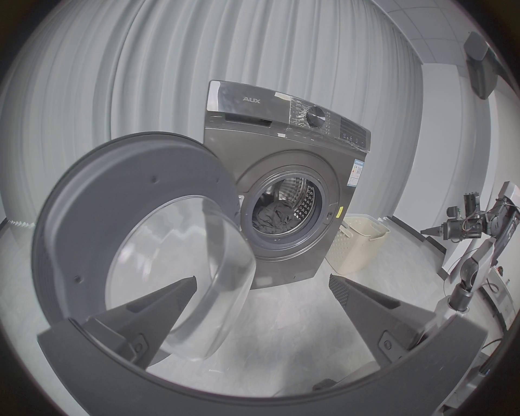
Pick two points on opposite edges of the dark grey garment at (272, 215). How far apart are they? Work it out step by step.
Real span ~ 14.9 cm
Edges: (268, 205), (280, 233)
Span in the image = sqrt((280 - 268)**2 + (233 - 205)**2) = 30 px
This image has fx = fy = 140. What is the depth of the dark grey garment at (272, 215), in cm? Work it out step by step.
Depth = focal length * real span / span in the image = 140 * 14.9 / 30 = 69.5 cm
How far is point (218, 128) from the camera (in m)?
0.316
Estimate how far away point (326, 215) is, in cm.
55.8
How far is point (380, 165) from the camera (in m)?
1.240
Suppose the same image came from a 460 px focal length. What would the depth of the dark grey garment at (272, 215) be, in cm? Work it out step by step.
Depth = focal length * real span / span in the image = 460 * 14.9 / 30 = 228.5 cm
